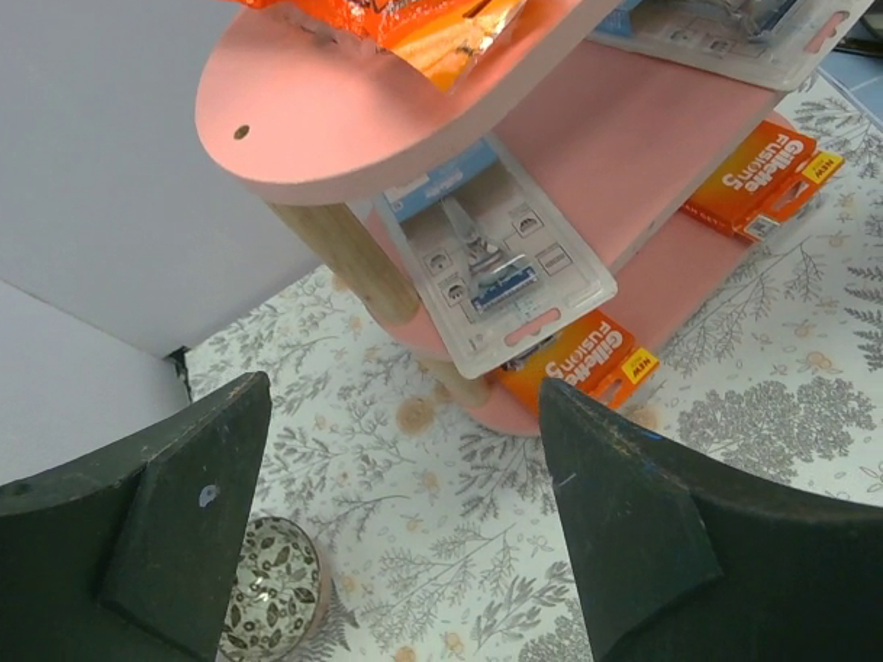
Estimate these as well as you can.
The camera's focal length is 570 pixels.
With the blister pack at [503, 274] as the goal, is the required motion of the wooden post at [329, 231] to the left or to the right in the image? right
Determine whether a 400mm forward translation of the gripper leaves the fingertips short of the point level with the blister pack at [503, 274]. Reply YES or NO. NO
